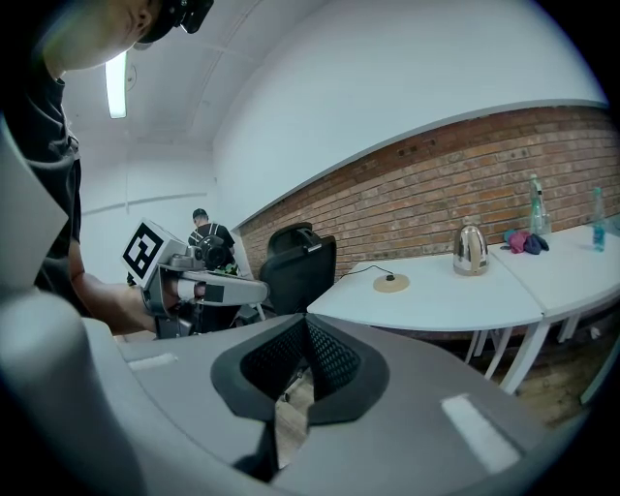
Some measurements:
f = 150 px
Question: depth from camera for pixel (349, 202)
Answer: 101.8 centimeters

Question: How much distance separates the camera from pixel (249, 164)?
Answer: 148.2 centimeters

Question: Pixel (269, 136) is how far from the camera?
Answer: 119.3 centimeters

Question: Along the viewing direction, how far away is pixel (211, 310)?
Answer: 16.0 centimeters

